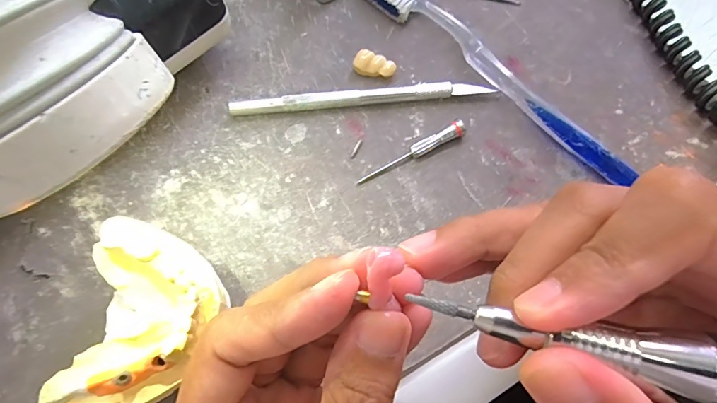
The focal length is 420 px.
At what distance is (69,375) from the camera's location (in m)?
0.147

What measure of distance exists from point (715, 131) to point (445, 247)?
0.189 m

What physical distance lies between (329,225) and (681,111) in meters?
0.197

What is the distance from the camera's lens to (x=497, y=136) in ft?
0.704

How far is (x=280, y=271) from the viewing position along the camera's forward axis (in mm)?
191

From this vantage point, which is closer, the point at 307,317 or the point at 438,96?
the point at 307,317

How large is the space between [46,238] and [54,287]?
0.024 meters

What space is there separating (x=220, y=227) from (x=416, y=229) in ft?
0.306

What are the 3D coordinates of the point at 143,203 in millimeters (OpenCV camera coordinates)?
(-105, 1, 202)

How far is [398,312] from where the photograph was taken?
0.113 meters

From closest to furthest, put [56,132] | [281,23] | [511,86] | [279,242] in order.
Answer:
1. [56,132]
2. [279,242]
3. [511,86]
4. [281,23]

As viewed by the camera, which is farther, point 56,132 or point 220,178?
point 220,178

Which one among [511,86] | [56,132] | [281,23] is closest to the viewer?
[56,132]

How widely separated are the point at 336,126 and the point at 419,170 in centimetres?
4.9

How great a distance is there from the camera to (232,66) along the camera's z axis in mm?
230

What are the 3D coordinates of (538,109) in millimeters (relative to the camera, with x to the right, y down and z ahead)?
(91, -46, 211)

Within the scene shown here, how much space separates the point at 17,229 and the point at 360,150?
0.168 metres

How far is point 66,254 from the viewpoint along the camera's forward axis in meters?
0.191

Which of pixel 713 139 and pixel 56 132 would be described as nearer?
pixel 56 132

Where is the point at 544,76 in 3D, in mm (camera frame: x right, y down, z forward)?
(102, -68, 227)

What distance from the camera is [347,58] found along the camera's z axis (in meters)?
0.232

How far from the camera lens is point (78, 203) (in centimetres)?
20.1

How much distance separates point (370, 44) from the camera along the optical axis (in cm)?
23.4
